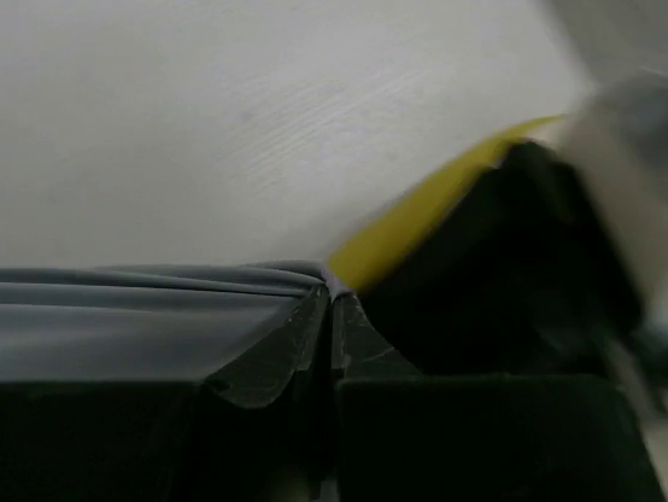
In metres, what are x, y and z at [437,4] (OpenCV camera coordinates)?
(0.071, -0.169, 0.318)

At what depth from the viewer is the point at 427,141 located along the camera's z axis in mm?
318

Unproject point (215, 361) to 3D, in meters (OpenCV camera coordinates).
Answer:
(-0.061, 0.057, 0.246)

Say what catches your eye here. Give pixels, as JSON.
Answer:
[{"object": "bright yellow edge band", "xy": [431, 209]}]

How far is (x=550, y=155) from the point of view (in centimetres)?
13.2

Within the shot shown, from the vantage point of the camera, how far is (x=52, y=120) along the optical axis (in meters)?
0.28

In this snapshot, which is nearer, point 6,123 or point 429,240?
point 429,240

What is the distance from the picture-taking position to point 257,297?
9.65 inches

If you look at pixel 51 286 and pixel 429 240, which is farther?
pixel 51 286

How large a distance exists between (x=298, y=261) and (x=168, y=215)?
0.281ft

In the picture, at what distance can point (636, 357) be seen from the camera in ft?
0.36

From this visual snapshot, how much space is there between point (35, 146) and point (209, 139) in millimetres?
101

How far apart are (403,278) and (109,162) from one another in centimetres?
22.0

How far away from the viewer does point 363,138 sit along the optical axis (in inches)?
12.27

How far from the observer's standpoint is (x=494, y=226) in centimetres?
13.0

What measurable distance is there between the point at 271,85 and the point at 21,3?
153 mm

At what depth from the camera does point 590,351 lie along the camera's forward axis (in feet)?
0.35
